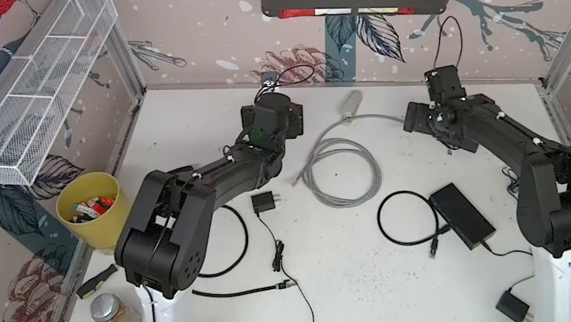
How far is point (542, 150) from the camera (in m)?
0.605
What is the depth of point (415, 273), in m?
0.892
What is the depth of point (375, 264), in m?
0.901
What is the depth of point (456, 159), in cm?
108.9
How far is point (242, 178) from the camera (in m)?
0.668
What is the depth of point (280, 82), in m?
1.269
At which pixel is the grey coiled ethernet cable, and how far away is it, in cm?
(319, 147), 108.3 cm
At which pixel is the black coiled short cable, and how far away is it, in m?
(433, 241), 0.930 m
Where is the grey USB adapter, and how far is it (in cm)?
(351, 105), 114.9 cm
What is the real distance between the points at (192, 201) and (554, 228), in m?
0.467
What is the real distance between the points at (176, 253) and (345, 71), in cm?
83.1
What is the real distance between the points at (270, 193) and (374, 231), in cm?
24.8
